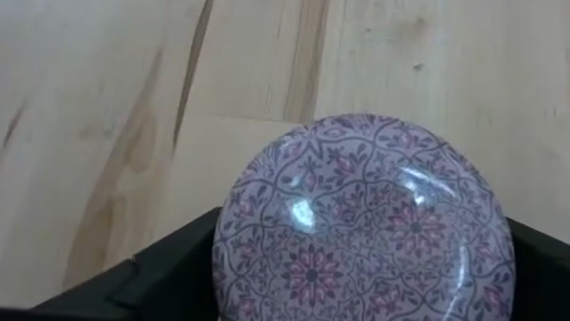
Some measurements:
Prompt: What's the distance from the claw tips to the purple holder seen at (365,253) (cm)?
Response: 3

